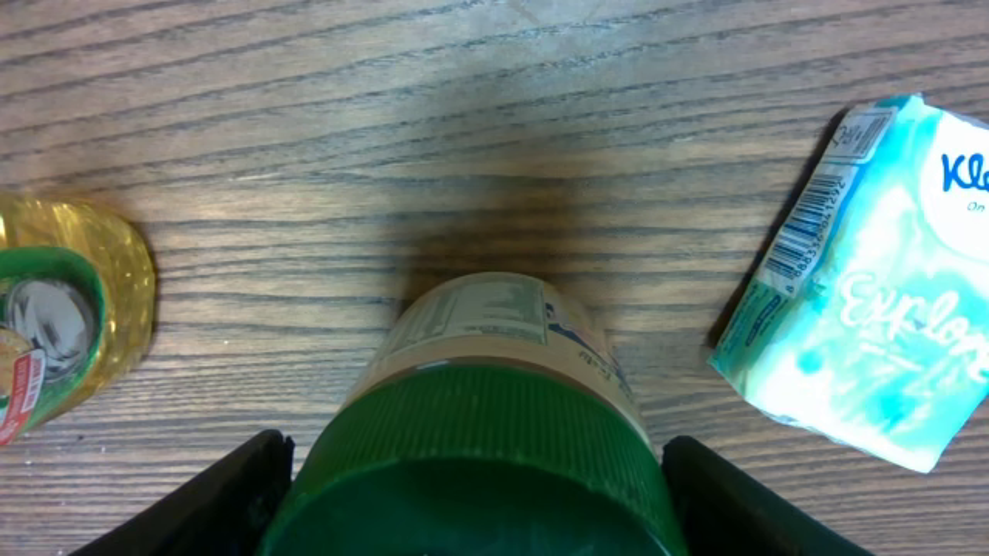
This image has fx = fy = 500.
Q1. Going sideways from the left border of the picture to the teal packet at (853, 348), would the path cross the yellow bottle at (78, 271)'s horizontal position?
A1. yes

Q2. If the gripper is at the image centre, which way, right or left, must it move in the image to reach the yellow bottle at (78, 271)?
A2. left

